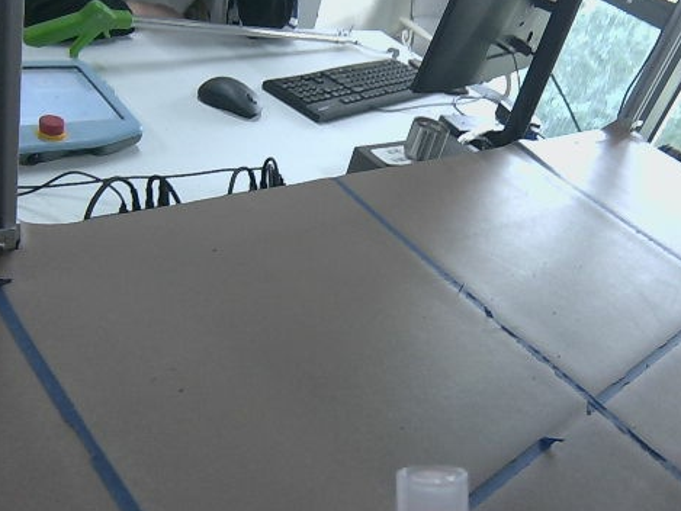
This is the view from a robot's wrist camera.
Does the keyboard at (x=341, y=86) appear deeper in the image than the spot at pixel (x=71, y=375)?
(A) No (B) Yes
B

Does the spot at pixel (x=230, y=463) appear deeper in the image than the spot at pixel (x=161, y=285)?
(A) No (B) Yes
A

Does the spot at pixel (x=278, y=289) appear deeper in the image than the spot at pixel (x=365, y=450)?
(A) Yes (B) No
A

Does the spot at pixel (x=135, y=510) appear deeper in the image than the spot at pixel (x=246, y=187)?
(A) No (B) Yes
A

What distance separates the keyboard at (x=341, y=86) from the spot at pixel (x=71, y=375)?
(A) 940 mm (B) 1888 mm (C) 468 mm
A

